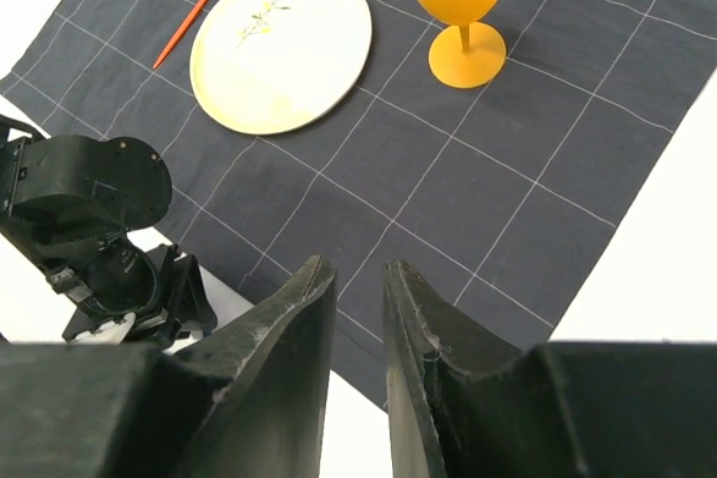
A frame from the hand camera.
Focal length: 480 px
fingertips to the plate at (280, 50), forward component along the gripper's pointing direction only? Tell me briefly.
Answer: Estimated 384 mm.
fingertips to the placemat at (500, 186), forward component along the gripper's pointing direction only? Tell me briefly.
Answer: Estimated 208 mm.
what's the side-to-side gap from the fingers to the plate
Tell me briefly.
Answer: My estimate is 92 mm to the left.
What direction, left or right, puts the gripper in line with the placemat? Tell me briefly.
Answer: Right, that's it.
